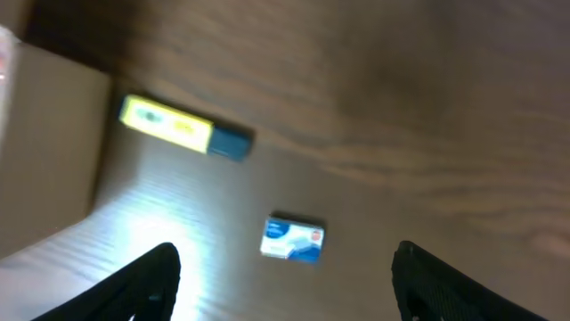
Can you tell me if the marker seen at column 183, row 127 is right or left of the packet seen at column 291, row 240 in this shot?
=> left
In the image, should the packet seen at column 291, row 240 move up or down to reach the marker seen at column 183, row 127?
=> up
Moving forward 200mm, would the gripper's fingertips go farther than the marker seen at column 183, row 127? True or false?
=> true
